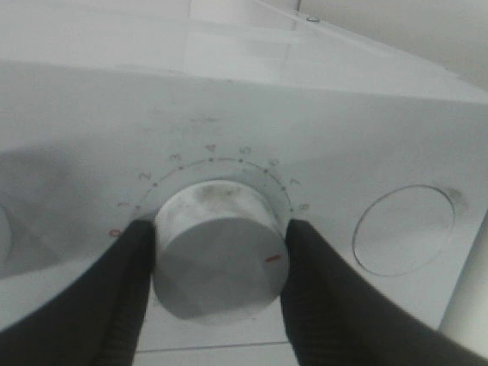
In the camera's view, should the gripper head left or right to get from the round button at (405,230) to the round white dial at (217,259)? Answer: left
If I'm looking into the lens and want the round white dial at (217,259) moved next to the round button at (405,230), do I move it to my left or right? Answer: left
